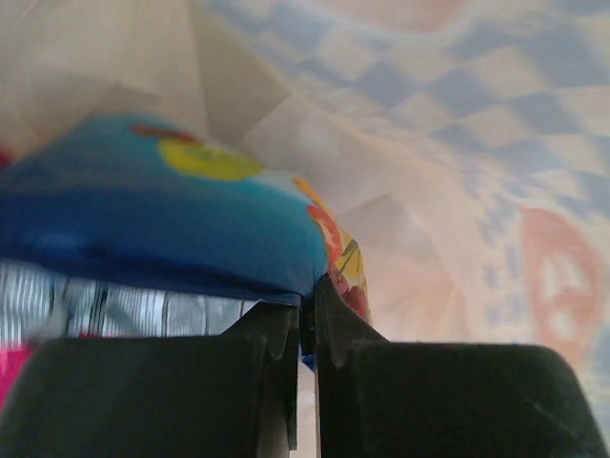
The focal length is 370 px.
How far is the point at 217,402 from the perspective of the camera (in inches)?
1.23

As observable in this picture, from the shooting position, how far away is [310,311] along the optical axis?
0.107 meters

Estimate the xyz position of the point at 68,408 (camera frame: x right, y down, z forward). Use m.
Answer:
(-0.020, 0.015, 0.031)

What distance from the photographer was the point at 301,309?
105mm

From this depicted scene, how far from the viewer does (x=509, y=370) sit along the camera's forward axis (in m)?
0.033

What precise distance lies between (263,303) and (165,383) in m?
0.076

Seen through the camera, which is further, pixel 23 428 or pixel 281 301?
pixel 281 301

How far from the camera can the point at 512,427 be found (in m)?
0.030

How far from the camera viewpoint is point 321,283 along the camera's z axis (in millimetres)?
124

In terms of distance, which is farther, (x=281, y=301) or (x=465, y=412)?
(x=281, y=301)

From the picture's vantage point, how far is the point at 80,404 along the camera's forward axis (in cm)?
3.1

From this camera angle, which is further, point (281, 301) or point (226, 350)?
point (281, 301)

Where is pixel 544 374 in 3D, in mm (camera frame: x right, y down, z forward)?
(21, 13, 33)

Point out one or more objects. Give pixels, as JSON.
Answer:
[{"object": "glossy blue packet", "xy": [162, 219]}]

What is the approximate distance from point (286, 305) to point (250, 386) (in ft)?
0.223

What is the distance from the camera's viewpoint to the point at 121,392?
32 millimetres
